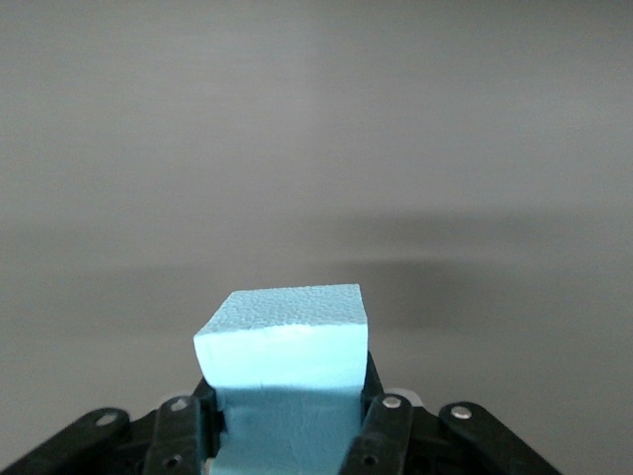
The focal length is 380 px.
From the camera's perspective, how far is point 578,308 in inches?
15.12

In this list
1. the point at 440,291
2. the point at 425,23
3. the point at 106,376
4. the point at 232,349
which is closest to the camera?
the point at 232,349

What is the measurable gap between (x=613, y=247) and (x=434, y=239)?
0.17m

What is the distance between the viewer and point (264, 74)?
342 mm

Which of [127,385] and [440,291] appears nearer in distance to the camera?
[440,291]

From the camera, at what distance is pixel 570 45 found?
329 millimetres

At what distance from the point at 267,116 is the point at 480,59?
0.638 feet

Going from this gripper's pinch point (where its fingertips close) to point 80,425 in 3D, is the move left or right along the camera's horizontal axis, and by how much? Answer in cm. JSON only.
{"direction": "left", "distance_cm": 5.7}

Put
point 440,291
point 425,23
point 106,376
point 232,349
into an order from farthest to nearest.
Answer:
point 106,376 → point 440,291 → point 425,23 → point 232,349

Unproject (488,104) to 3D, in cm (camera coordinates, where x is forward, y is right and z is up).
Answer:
(34.2, 15.1, 12.3)

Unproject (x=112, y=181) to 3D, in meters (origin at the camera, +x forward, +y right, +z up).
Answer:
(0.367, -0.200, 0.058)

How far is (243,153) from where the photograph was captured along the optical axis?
14.09 inches

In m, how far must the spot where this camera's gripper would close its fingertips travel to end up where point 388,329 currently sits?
0.24

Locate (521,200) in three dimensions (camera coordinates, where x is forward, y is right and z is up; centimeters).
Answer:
(36.1, 19.1, 3.9)

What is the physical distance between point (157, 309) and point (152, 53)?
245mm

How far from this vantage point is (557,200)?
1.180ft

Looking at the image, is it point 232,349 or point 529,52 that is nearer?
point 232,349

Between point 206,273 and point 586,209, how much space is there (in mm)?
374

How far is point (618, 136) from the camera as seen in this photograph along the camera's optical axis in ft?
1.13

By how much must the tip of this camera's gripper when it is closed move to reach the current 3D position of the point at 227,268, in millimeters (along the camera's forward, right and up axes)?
(220, -81, 35)

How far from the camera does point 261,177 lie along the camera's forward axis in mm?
363

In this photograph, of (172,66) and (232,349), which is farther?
(172,66)

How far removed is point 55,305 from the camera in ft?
1.31

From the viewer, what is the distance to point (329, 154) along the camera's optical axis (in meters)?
0.36

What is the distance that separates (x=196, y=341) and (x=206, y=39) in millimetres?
306

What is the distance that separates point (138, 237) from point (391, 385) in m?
0.30

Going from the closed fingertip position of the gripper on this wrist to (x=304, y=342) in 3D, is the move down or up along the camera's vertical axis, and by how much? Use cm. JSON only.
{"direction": "up", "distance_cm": 3.0}
